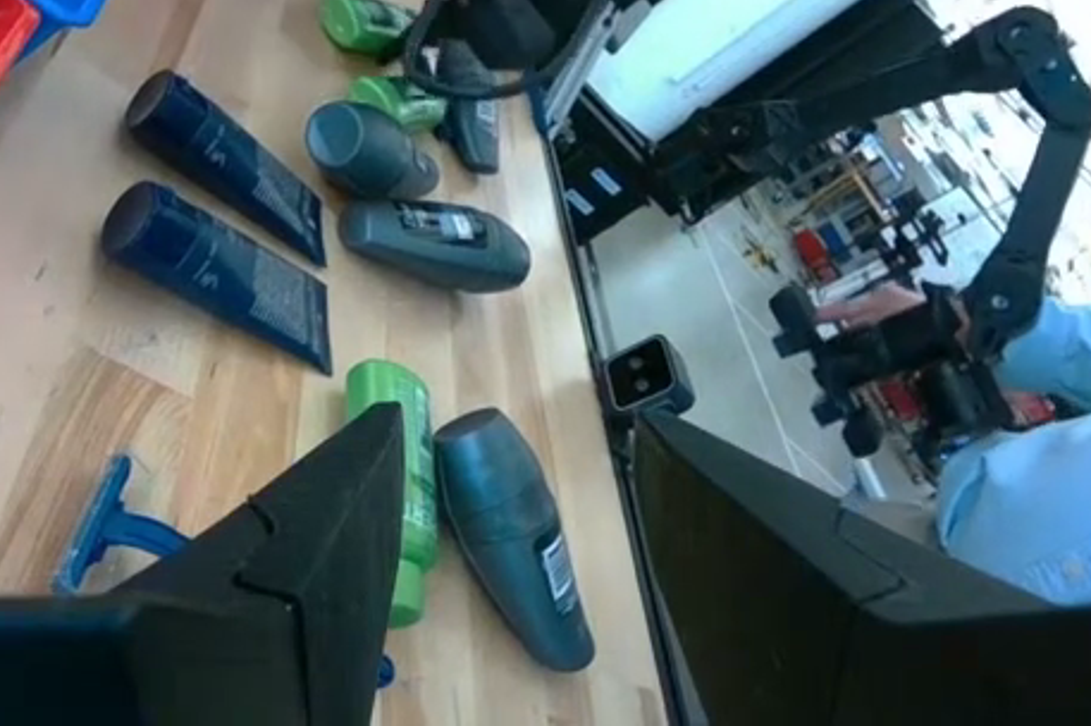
If this photo were mirrored by mistake, on which side of the green Pert tube at 383,380 would the dark blue tube at 165,237 appear, right or left?
Answer: Right.
Picture this frame reflected across its vertical center line. On which side of the dark blue tube at 165,237, left or right, does the green Pert tube at 383,380 land?
Answer: Left.
